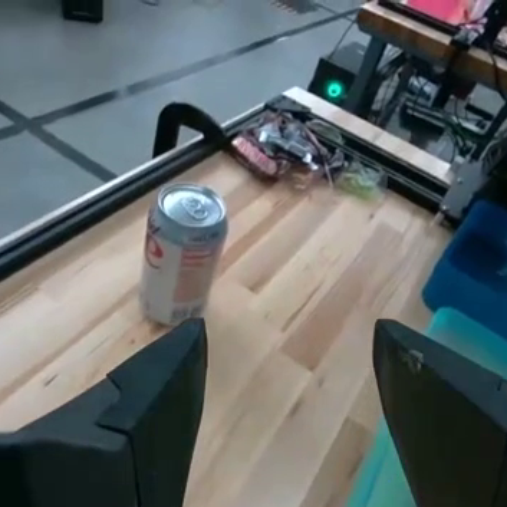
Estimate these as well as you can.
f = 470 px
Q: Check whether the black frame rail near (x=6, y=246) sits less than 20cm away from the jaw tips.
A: No
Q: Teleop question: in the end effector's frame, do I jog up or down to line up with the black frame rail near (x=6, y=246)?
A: Down
